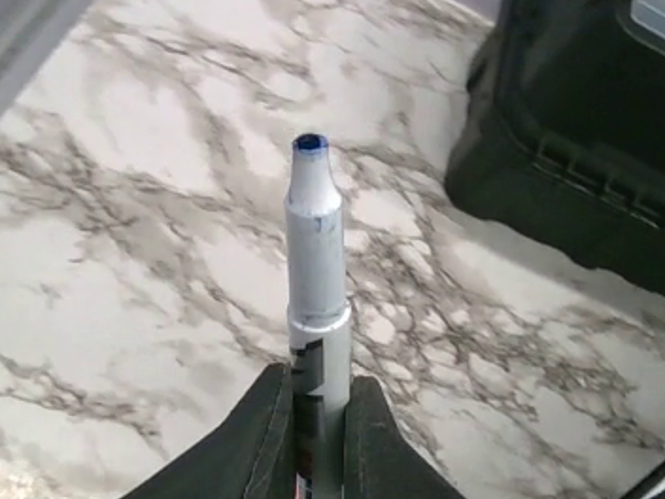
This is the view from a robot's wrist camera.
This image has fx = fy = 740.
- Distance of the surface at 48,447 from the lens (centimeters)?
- ~41.6 cm
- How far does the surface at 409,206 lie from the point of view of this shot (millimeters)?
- ~584 mm
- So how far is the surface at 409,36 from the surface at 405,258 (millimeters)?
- ~222 mm
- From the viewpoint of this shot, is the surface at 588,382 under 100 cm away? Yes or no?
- Yes
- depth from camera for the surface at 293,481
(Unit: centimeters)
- ~13.5 cm
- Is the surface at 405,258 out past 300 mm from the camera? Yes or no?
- Yes
